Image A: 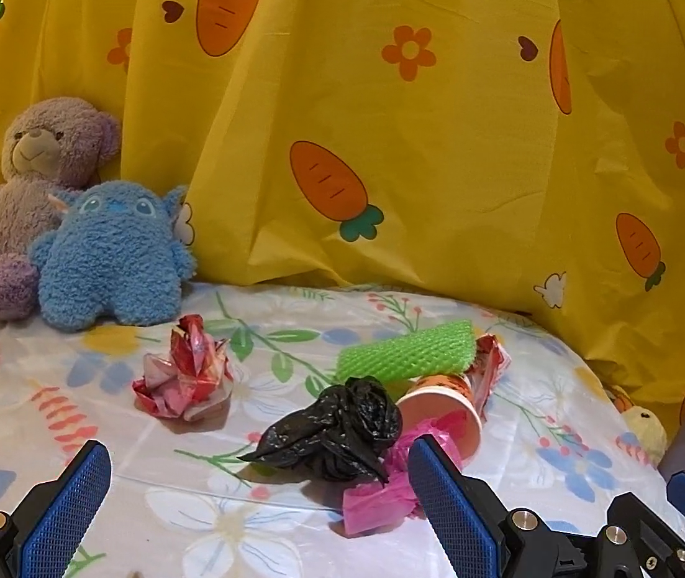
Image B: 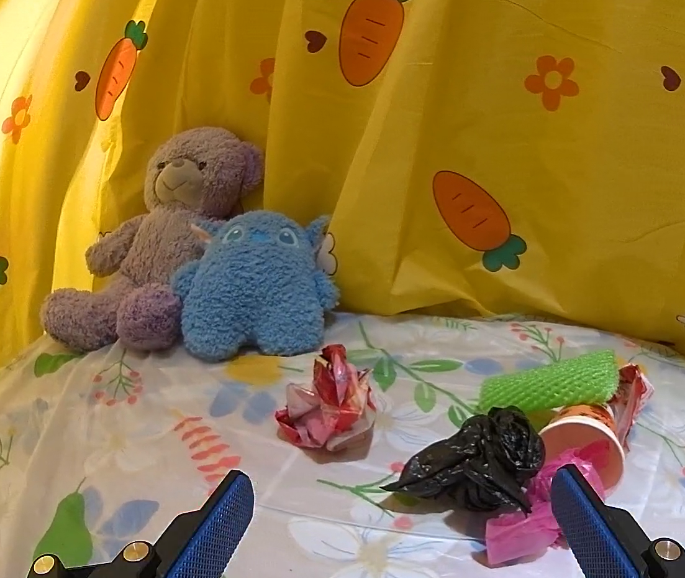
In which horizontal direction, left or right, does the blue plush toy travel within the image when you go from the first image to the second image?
Right.
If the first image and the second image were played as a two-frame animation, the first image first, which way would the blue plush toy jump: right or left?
Right.
